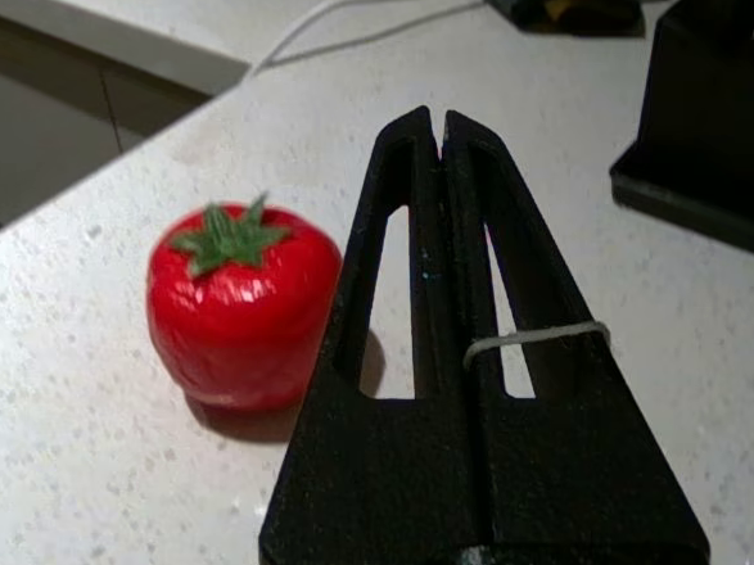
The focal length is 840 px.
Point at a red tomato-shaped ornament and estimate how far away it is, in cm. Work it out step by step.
Position in the image: (242, 265)
Endpoints: (206, 405), (262, 201)
Apparent size = √((262 - 206)² + (405 - 201)²) = 212 px
Real size ≈ 7.7 cm
Distance = focal length · real size / apparent size = 840 · 7.7 / 212 = 30.5 cm
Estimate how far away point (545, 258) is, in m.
0.101
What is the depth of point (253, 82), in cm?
52.9
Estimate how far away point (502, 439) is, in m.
0.078
